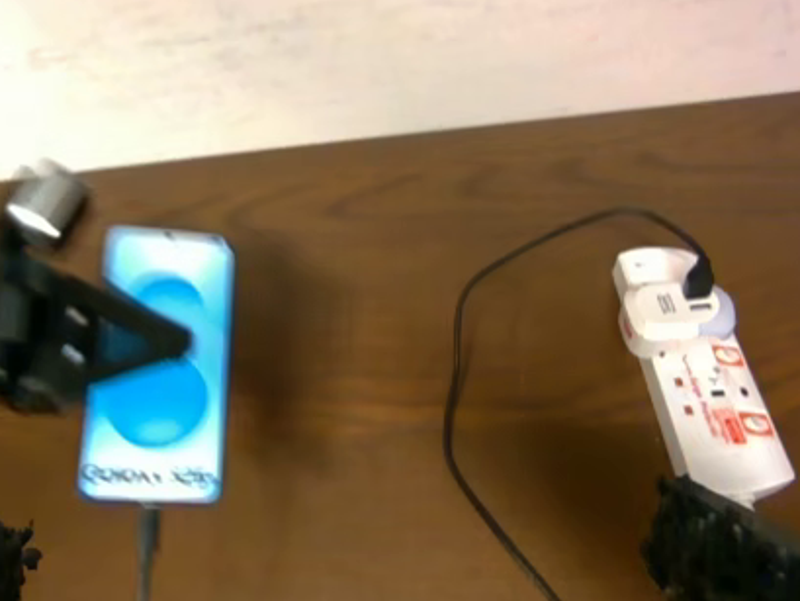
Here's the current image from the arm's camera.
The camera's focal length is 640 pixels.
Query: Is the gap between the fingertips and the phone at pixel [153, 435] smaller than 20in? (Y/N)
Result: Y
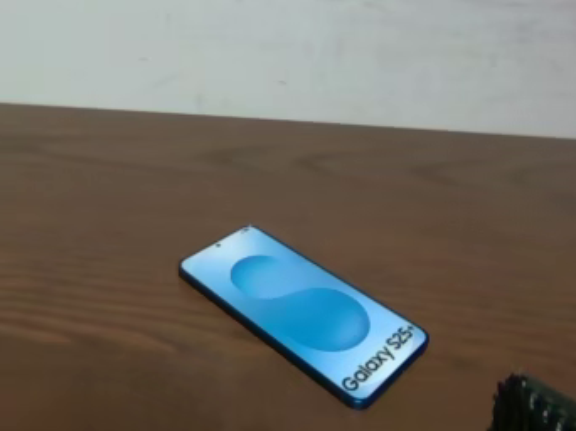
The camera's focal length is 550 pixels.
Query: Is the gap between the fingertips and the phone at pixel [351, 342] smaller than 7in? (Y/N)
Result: N
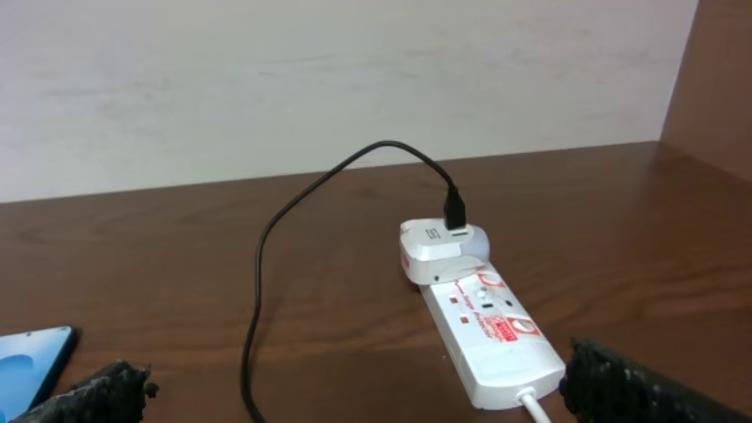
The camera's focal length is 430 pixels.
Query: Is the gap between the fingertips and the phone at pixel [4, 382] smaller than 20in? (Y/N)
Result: Y
